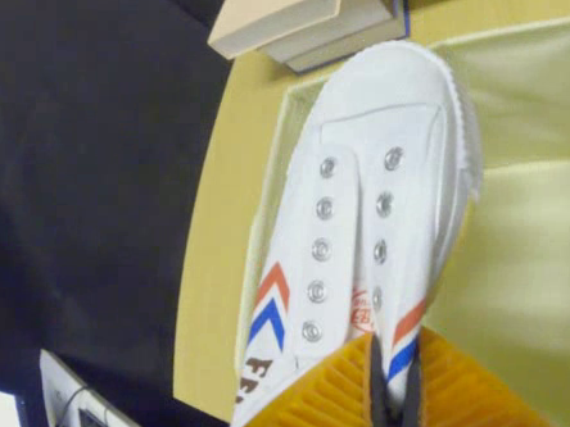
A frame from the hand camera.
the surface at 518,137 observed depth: 23.8 centimetres.
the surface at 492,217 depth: 28.6 centimetres.
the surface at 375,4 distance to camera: 36.6 centimetres.
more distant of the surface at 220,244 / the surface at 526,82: The surface at 220,244.
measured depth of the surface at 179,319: 52.2 centimetres.
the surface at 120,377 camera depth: 84.0 centimetres.
